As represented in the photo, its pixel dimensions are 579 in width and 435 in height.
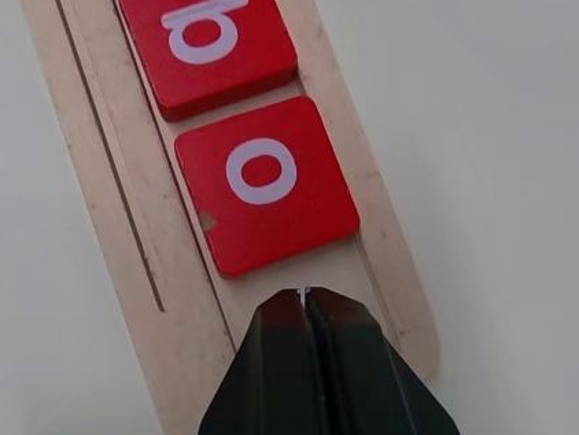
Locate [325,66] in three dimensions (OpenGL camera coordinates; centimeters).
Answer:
(0.8, 3.5, -13.1)

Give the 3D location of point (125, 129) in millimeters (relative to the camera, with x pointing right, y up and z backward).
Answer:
(-37, 20, -121)

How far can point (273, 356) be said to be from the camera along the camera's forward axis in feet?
0.229

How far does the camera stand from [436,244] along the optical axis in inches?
5.67

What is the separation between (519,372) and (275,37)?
99 mm

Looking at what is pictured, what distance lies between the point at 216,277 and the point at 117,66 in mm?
54

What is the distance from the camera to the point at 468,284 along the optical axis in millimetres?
141

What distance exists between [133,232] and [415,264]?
6.9 centimetres

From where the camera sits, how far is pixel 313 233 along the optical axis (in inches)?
4.52

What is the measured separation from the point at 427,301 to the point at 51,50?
0.104 metres

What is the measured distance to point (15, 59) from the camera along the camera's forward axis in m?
0.148

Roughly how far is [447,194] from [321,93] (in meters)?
0.046

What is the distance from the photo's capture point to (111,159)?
0.119 metres

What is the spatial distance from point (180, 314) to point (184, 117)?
44 millimetres

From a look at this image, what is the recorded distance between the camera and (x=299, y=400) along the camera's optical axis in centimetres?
6.4

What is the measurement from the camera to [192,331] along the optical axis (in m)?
0.112

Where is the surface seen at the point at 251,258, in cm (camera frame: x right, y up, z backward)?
(-0.8, -0.9, -11.2)

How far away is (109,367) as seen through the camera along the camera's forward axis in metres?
0.133
